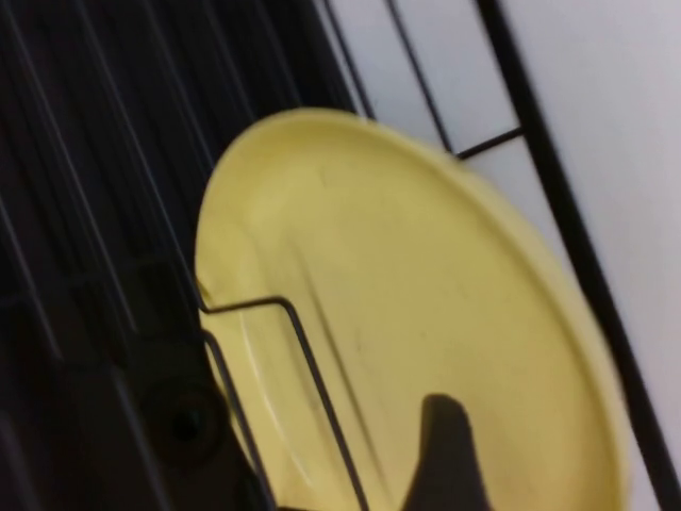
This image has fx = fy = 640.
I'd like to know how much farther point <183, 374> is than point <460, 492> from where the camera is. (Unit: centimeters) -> Approximately 23.7 cm
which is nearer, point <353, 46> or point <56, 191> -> Point <56, 191>
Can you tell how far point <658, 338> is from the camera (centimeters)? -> Approximately 28.4 cm
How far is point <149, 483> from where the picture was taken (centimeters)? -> Approximately 29.9 cm
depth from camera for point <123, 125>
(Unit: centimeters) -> Approximately 32.9 cm
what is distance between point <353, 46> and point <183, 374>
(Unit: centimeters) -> Approximately 19.9 cm
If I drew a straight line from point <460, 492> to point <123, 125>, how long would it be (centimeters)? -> Approximately 29.3 cm
